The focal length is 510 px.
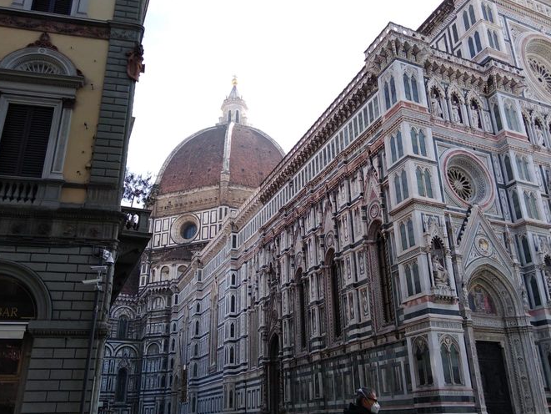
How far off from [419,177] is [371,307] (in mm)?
7332

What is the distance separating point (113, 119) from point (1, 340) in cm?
721

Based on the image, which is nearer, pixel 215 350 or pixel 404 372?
pixel 404 372

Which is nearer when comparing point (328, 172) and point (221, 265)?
point (328, 172)

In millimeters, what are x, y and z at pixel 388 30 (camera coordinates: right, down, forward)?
(6419, -9957, 29042)

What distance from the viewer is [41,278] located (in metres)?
14.1

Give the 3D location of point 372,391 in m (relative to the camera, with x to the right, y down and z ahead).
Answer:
(1.10, 2.11, 5.75)

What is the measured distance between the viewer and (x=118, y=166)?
51.8 feet

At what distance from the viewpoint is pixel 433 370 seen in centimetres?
2177

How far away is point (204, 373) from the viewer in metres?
54.1

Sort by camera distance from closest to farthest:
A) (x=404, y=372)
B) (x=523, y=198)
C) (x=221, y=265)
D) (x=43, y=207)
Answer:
(x=43, y=207) → (x=404, y=372) → (x=523, y=198) → (x=221, y=265)

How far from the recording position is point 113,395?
219 feet

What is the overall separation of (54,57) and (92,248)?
6488 millimetres

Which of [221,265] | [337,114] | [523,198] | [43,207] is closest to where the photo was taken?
[43,207]

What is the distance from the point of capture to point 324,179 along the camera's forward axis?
35.0m

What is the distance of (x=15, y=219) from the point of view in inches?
569

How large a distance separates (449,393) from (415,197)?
30.0 feet

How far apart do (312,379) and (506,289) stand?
1298 cm

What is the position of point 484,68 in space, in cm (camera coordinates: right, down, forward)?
(1293, -851, 3155)

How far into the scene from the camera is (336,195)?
3291 cm

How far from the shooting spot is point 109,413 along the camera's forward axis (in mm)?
61745

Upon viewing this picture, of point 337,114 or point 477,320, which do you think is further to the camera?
point 337,114

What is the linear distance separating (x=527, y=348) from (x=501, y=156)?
36.5ft
